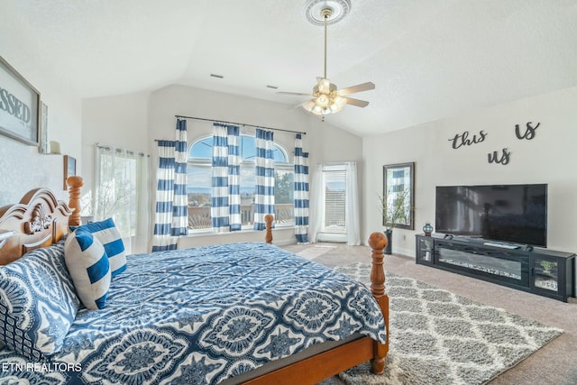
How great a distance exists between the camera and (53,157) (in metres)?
2.44

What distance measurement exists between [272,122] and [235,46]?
85.5 inches

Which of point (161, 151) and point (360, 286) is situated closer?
point (360, 286)

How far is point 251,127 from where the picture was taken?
526 centimetres

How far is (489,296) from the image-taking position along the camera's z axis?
9.95ft

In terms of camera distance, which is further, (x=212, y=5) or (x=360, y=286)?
(x=212, y=5)

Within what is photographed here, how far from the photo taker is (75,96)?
3.19 meters

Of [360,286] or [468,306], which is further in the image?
[468,306]

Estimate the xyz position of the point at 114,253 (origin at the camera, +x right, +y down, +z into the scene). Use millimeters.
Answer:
(-1262, 443, 1882)

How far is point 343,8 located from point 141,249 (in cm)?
431

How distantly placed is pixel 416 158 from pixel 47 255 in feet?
16.9

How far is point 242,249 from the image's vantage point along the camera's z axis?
2637 mm

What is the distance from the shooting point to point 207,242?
4.83m

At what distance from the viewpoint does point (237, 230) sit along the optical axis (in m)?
5.05

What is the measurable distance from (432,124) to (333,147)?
205 centimetres

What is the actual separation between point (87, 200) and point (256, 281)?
307 cm

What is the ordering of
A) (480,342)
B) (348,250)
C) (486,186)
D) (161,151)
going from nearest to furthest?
1. (480,342)
2. (486,186)
3. (161,151)
4. (348,250)

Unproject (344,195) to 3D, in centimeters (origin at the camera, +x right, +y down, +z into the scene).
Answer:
(129, 6, 595)

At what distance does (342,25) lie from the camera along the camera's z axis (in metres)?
2.92

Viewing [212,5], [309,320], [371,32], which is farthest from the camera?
[371,32]

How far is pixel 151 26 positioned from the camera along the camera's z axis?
2.54 metres

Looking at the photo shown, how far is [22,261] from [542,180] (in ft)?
16.3

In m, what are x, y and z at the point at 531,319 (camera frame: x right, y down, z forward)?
(2.29, 1.20, 2.45)
